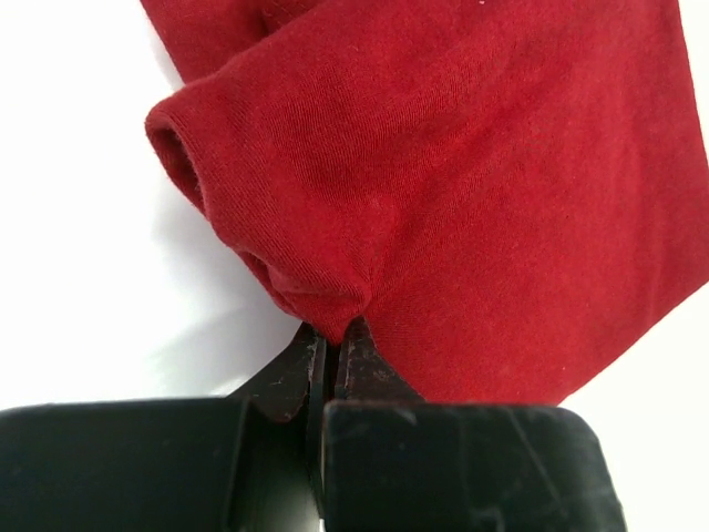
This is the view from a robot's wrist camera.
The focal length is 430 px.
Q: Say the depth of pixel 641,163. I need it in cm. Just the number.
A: 20.4
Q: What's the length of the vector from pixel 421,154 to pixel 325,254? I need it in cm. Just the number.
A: 5.4
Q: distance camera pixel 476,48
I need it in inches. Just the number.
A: 5.7
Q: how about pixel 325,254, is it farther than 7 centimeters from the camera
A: Yes.
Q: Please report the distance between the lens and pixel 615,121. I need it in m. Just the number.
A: 0.192
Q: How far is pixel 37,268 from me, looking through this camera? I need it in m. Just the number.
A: 0.127
